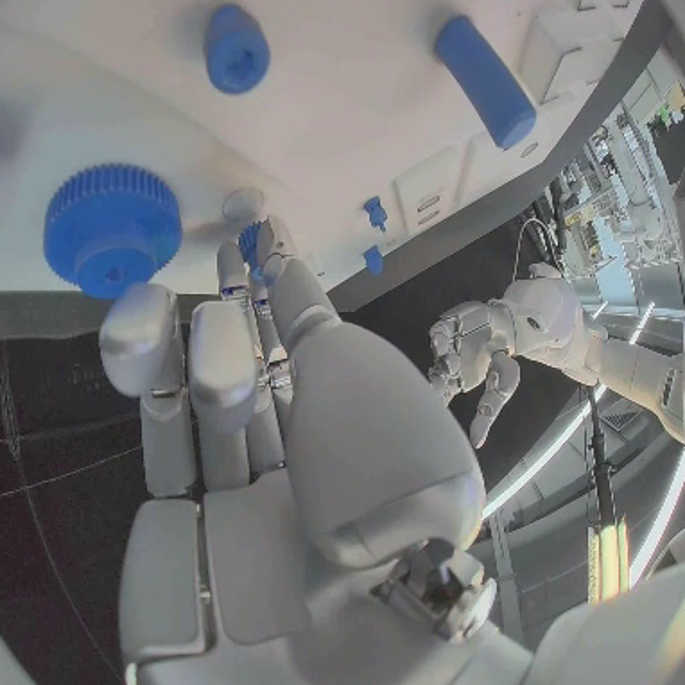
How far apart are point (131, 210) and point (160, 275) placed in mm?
73

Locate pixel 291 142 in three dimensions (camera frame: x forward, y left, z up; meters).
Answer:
(0.080, 0.019, 0.062)

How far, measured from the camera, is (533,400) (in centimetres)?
107.9

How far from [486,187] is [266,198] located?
0.26 m

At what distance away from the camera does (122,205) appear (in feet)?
0.18

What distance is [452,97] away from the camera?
3.69 inches

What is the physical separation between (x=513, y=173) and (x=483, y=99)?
0.862ft

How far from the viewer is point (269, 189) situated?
0.361 ft

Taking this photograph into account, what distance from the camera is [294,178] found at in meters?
0.10

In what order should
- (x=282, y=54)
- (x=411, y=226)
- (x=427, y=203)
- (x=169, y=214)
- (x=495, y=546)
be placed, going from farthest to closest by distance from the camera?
(x=495, y=546) → (x=411, y=226) → (x=427, y=203) → (x=169, y=214) → (x=282, y=54)

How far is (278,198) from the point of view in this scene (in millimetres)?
120

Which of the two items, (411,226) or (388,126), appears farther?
(411,226)

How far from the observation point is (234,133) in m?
0.06

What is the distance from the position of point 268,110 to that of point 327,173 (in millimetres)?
58

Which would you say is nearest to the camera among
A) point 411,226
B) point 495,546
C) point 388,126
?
point 388,126

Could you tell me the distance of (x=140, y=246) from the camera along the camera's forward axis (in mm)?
67

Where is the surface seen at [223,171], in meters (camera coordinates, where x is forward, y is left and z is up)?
(0.084, 0.050, 0.058)

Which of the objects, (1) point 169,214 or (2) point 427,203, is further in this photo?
(2) point 427,203

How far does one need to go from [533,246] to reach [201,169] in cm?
91.9

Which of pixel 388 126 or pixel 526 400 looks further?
pixel 526 400

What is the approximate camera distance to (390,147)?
0.12 metres

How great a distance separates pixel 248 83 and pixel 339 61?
4.2cm

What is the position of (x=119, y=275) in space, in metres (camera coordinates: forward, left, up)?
(0.069, 0.089, 0.020)
